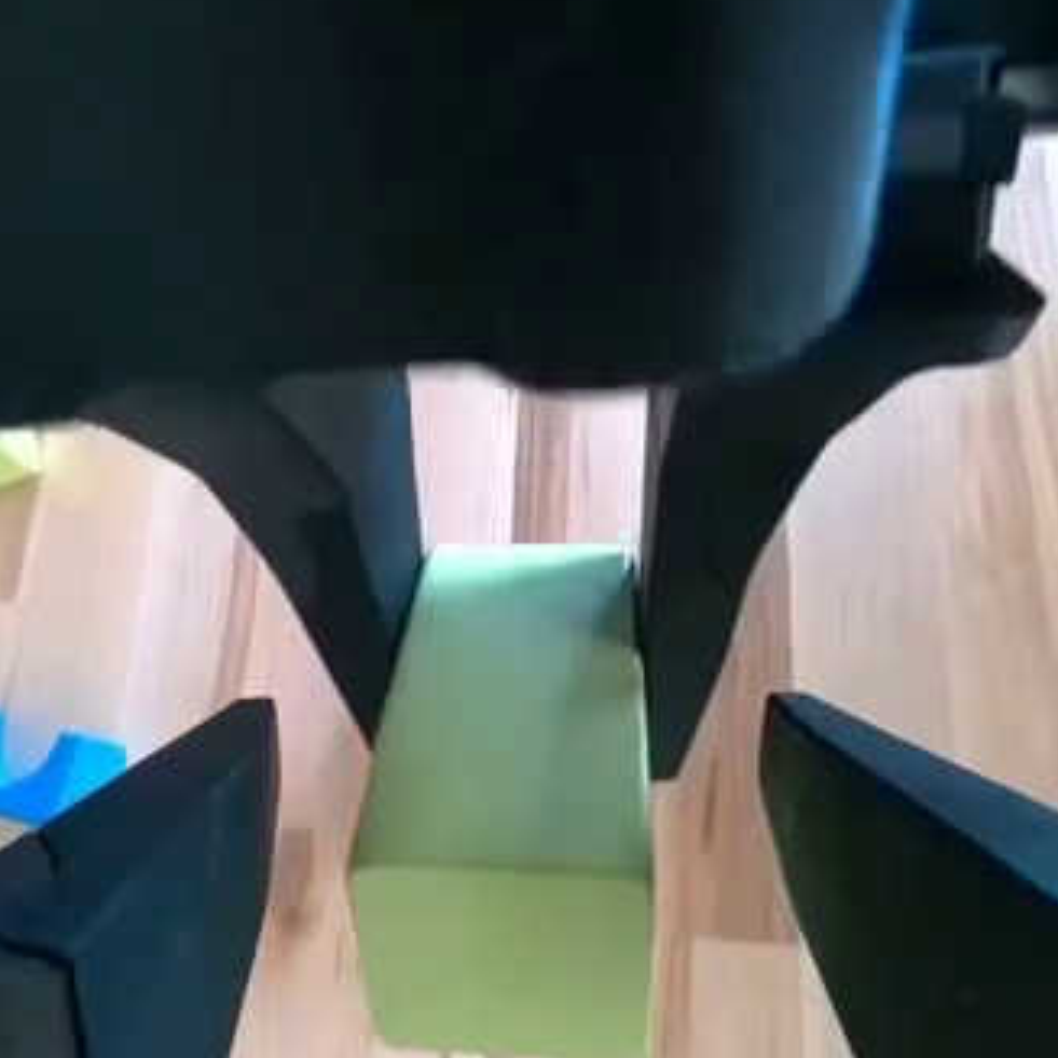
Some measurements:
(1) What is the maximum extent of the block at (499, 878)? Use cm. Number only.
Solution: 6.3
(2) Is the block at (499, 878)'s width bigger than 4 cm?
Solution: Nope.
